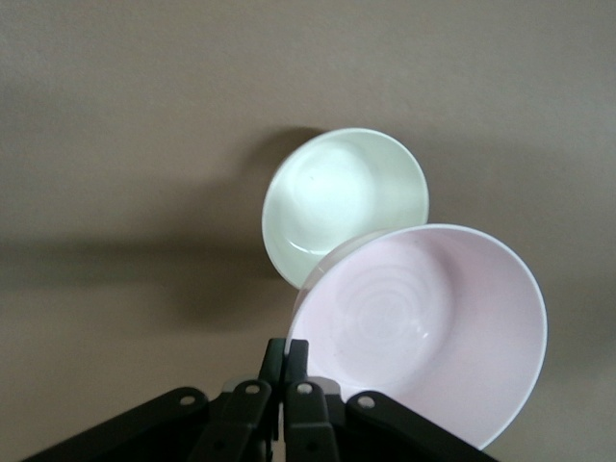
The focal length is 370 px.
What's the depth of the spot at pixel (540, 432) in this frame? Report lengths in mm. 444
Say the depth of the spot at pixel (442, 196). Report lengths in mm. 310
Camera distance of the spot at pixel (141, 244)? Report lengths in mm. 254
